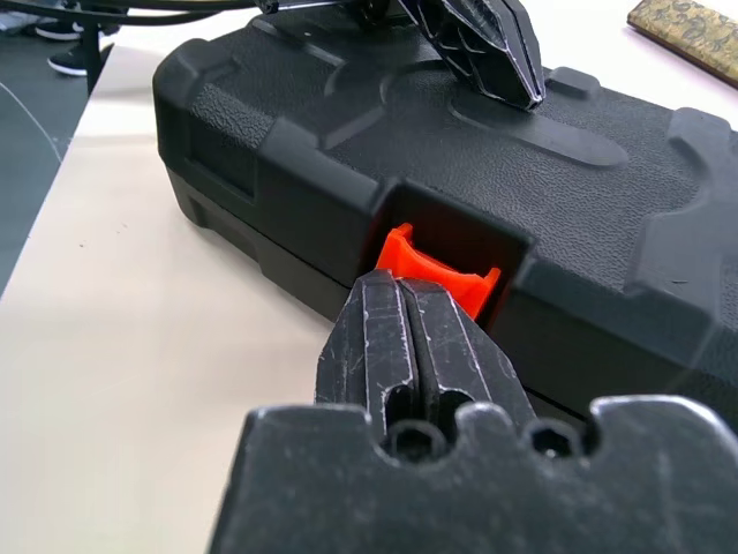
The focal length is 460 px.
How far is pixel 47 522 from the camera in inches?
4.18

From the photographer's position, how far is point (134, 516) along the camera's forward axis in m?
0.110

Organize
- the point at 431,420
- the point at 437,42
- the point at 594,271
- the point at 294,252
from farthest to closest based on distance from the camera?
the point at 437,42
the point at 294,252
the point at 594,271
the point at 431,420

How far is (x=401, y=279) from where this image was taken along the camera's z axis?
0.329 feet

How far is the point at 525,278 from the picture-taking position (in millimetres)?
105

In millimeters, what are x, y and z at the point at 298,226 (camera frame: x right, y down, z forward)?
(-20, -13, 132)

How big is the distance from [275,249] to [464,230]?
0.063 meters

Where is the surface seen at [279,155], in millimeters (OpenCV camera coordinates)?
(-24, -31, 124)

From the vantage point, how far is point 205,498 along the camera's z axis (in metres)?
0.115

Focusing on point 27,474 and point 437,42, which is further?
point 437,42

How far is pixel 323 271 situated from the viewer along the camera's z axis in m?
0.137

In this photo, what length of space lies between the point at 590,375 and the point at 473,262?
0.038 metres

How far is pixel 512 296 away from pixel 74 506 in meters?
0.118

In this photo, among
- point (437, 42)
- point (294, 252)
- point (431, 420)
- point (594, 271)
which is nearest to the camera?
point (431, 420)

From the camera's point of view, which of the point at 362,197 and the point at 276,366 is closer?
the point at 362,197

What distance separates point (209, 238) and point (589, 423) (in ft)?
0.531

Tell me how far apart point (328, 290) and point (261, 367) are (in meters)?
0.033

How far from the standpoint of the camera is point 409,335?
0.071 meters

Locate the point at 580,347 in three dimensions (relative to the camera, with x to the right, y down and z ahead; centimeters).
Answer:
(4.9, 1.8, 10.5)

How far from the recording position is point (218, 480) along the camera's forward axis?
0.387 feet

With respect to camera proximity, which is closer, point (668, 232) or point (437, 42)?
point (668, 232)

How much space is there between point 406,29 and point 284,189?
0.109 m

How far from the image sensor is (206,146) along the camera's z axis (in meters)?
0.141
